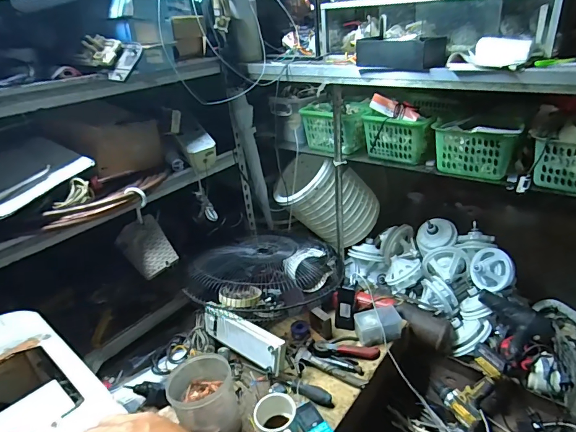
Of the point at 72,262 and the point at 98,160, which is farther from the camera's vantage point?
the point at 72,262

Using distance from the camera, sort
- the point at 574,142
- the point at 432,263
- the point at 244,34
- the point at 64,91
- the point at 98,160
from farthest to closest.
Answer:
1. the point at 432,263
2. the point at 244,34
3. the point at 98,160
4. the point at 64,91
5. the point at 574,142

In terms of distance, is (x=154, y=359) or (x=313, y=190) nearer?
(x=154, y=359)

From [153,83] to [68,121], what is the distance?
25.0 centimetres

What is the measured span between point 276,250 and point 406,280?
1.613 feet

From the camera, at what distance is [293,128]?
135.4 cm

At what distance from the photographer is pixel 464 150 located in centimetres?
95.1

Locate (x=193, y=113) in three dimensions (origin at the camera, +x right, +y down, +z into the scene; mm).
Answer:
(-286, -316, 1225)

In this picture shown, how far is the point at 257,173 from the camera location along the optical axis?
1410 mm

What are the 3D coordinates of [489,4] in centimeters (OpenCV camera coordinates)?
(45.1, -47.2, 83.1)

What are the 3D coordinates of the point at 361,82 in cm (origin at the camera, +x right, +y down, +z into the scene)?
(19.2, -34.9, 99.7)

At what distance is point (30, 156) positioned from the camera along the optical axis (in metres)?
1.07

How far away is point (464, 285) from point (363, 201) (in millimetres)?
464

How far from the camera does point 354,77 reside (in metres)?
1.00

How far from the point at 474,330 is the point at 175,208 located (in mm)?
1060

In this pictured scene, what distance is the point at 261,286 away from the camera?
1.22m

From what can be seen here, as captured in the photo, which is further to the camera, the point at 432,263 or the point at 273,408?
the point at 432,263

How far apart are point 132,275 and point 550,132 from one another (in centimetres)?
121.1

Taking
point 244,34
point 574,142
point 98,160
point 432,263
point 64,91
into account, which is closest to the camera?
point 574,142

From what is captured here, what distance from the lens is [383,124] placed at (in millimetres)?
1075

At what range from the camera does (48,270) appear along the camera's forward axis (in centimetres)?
119.3

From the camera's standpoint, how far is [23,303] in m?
1.17

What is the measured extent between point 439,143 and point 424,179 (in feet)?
2.98
